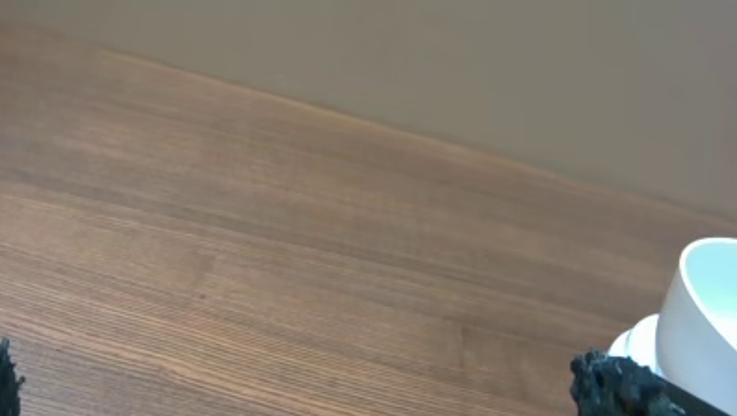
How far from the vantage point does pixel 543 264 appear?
0.484m

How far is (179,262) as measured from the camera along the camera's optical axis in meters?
0.362

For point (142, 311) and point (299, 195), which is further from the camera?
point (299, 195)

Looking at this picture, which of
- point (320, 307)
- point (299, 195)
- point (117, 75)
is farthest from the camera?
point (117, 75)

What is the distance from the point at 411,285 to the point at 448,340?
0.050 m

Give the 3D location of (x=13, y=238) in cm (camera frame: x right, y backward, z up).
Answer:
(-20.7, -33.5, -1.8)

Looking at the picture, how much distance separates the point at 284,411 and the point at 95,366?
0.094 m

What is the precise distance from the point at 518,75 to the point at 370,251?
277 millimetres

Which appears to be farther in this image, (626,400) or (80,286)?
(80,286)

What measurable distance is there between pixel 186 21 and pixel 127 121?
155 millimetres

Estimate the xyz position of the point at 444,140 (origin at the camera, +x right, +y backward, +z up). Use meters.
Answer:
(0.077, -0.634, 0.071)

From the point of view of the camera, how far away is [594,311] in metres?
0.451

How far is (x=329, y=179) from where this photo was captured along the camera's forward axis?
49.9cm

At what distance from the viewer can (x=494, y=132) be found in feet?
2.079

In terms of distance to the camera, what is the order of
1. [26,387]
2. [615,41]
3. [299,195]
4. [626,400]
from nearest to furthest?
[626,400], [26,387], [299,195], [615,41]

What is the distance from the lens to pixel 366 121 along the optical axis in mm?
616

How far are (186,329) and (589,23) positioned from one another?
462mm

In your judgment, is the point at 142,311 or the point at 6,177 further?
the point at 6,177

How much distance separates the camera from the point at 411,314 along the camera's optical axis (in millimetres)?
388

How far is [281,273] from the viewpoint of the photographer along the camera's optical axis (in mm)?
382

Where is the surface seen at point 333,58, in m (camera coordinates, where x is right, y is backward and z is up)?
(-0.036, -0.597, 0.150)

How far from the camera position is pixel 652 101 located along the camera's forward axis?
2.006ft

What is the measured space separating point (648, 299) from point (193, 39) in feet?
1.542
